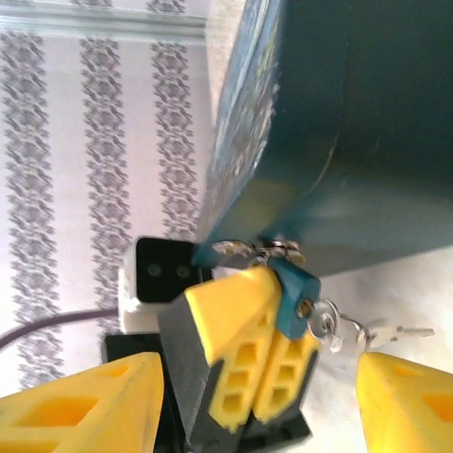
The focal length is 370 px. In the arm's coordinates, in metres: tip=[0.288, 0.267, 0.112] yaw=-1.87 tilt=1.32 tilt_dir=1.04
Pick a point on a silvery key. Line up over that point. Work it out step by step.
Silvery key: at (322, 319)
Spot straight below the gripper: right of the picture
Offset right in the picture ≈ -0.028 m
Offset up in the picture ≈ -0.003 m
Picture right, in the arm's axes = (cos(yaw), sin(yaw)) = (cos(-1.87), sin(-1.87)) = (-0.295, -0.956)
Picture up, in the arm's axes = (-sin(yaw), cos(yaw)) = (0.956, -0.295)
Move = offset right * picture right + offset up * picture up = -0.028 * (-0.295, -0.956) + (-0.003) * (0.956, -0.295) = (0.005, 0.028) m
Target = tip + move = (0.288, 0.267) + (0.005, 0.028) = (0.293, 0.295) m
Distance to move = sqrt(0.005^2 + 0.028^2) = 0.028 m
Lined up before the move (within 0.02 m)? 0.028 >= 0.02, so no
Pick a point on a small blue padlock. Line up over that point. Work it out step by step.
Small blue padlock: at (293, 293)
Spot straight below the gripper: right of the picture
Offset right in the picture ≈ -0.039 m
Offset up in the picture ≈ 0.003 m
Picture right, in the arm's axes = (cos(yaw), sin(yaw)) = (cos(-1.87), sin(-1.87)) = (-0.295, -0.956)
Picture up, in the arm's axes = (-sin(yaw), cos(yaw)) = (0.956, -0.295)
Move = offset right * picture right + offset up * picture up = -0.039 * (-0.295, -0.956) + 0.003 * (0.956, -0.295) = (0.014, 0.036) m
Target = tip + move = (0.288, 0.267) + (0.014, 0.036) = (0.302, 0.303) m
Distance to move = sqrt(0.014^2 + 0.036^2) = 0.039 m
Lined up before the move (within 0.02 m)? 0.039 >= 0.02, so no
